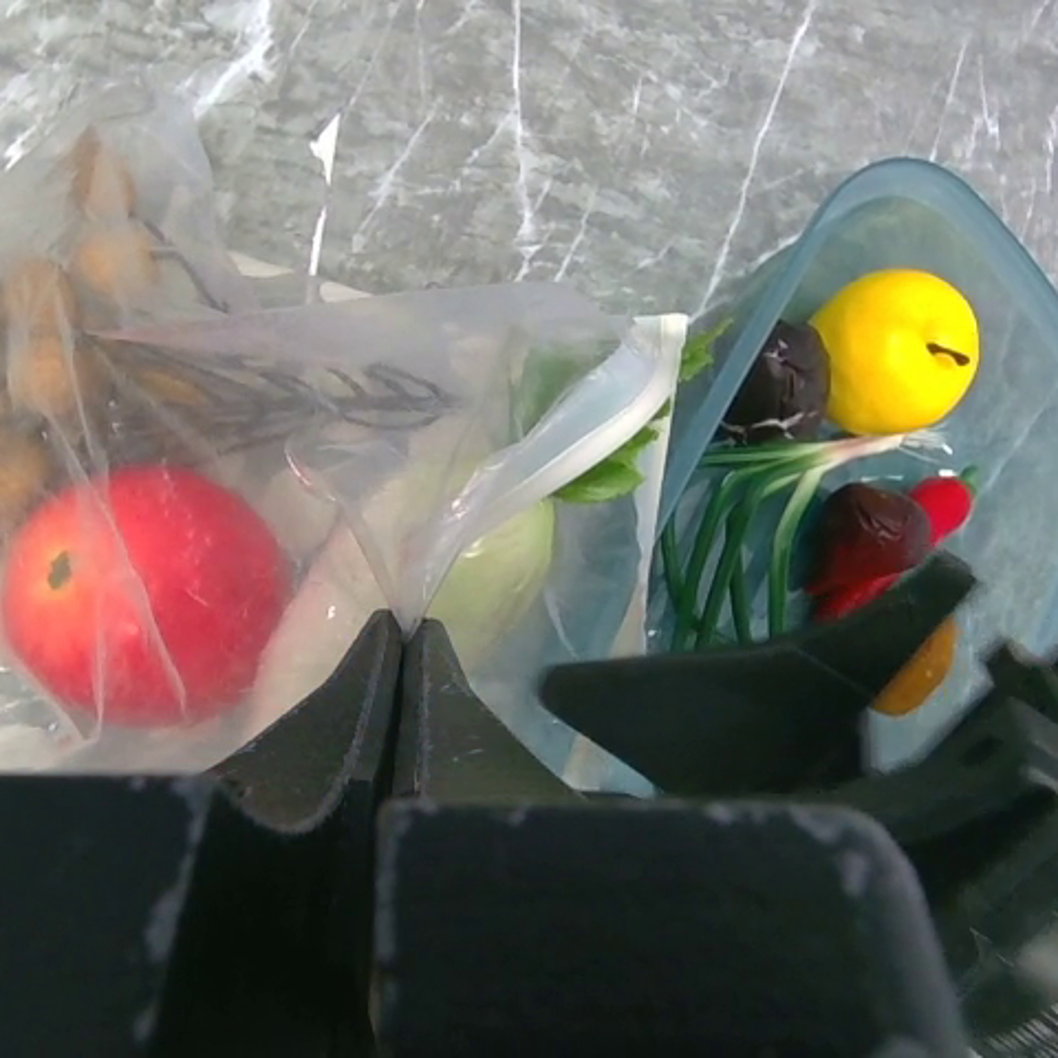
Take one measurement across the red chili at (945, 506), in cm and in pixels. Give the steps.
True size ≈ 3.0 cm
Edges: (934, 478), (955, 529)
Size in the image = √((955 − 934)² + (529 − 478)²) = 55 px
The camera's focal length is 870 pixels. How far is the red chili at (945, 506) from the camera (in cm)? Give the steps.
Distance = focal length × true size ÷ size in the image = 870 × 3.0 ÷ 55 = 47.5 cm
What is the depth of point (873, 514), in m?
0.412
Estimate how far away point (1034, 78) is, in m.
0.525
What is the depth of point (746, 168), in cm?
43.0
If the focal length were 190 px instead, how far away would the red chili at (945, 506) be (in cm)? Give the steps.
Distance = focal length × true size ÷ size in the image = 190 × 3.0 ÷ 55 = 10.4 cm
